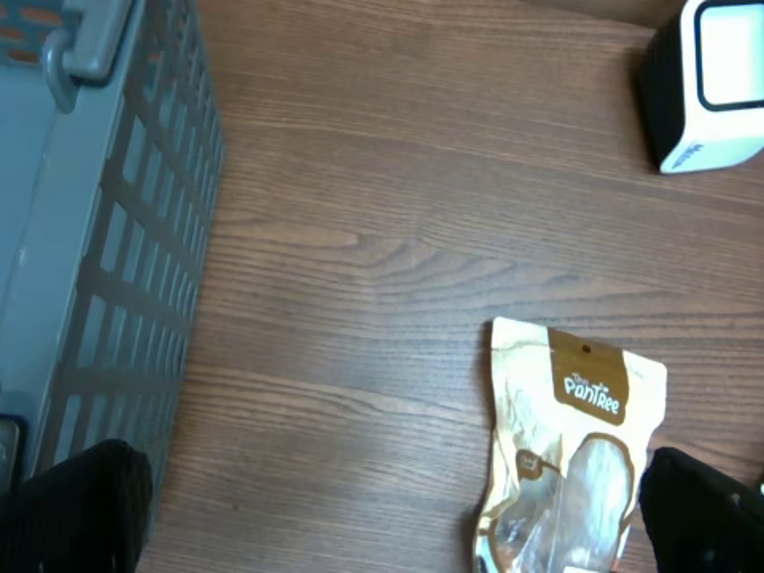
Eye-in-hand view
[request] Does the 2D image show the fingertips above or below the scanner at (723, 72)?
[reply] In the 2D image, the fingertips are below the scanner at (723, 72).
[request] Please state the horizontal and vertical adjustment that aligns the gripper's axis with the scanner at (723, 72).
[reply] Go 25.6 centimetres right and 4.8 centimetres up.
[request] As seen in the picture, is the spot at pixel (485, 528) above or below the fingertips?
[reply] In the picture, the spot at pixel (485, 528) is below the fingertips.
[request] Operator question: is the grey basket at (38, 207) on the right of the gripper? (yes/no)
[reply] no
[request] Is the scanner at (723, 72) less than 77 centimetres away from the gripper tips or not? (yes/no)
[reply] yes
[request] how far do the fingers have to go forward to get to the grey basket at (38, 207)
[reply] About 7.8 centimetres along the axis.
